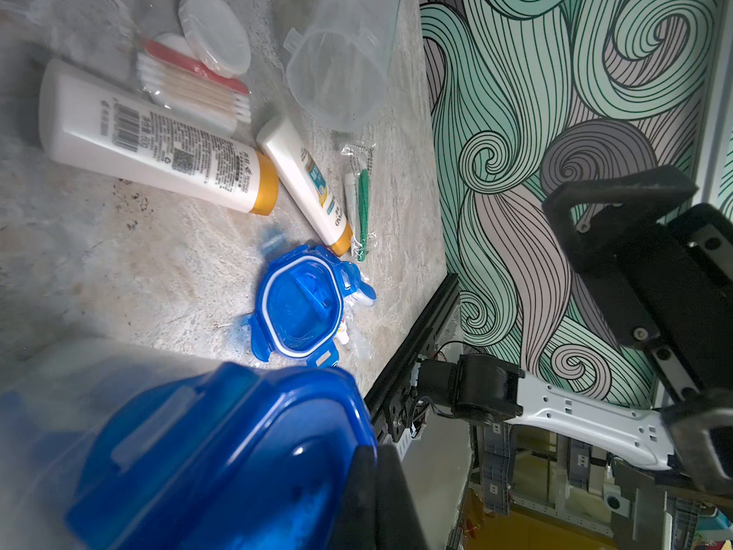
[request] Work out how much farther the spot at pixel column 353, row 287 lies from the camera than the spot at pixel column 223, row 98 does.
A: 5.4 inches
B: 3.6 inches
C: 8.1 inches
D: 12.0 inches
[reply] B: 3.6 inches
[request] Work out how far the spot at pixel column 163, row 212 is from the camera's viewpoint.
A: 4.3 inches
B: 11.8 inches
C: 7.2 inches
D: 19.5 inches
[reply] C: 7.2 inches
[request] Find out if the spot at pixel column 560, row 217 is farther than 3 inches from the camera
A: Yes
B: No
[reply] A: Yes
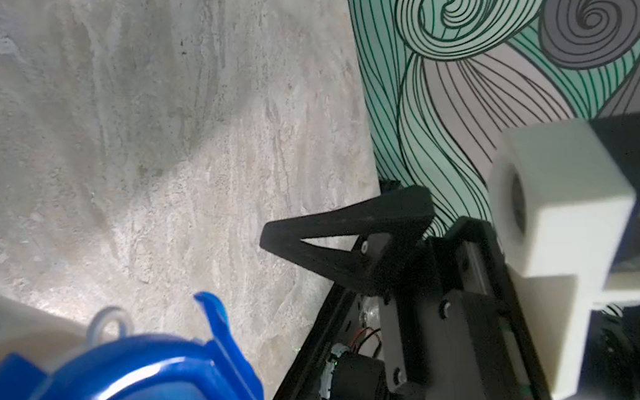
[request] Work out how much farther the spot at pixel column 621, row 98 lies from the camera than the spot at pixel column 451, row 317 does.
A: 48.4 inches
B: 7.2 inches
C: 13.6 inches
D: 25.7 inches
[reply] C: 13.6 inches
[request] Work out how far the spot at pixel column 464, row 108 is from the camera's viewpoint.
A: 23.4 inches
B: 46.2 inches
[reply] A: 23.4 inches
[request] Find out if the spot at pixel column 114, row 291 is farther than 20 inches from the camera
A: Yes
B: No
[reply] B: No
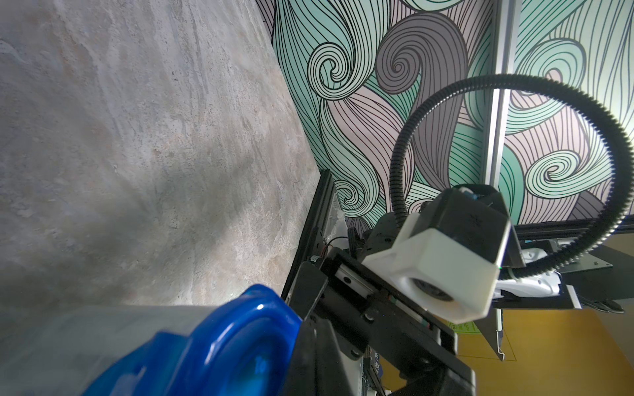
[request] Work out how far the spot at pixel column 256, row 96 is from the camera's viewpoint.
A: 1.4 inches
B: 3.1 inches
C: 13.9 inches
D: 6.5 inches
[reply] C: 13.9 inches
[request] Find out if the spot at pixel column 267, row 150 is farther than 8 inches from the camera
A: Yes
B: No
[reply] A: Yes
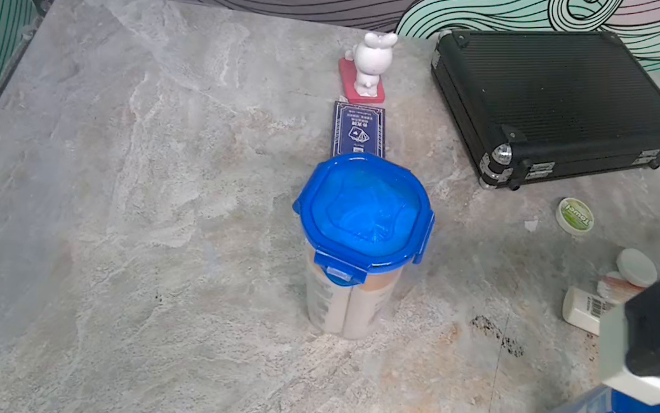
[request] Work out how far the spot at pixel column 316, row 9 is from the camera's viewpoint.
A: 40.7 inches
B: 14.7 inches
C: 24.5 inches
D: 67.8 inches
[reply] C: 24.5 inches
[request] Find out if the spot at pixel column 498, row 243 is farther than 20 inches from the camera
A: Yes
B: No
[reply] B: No
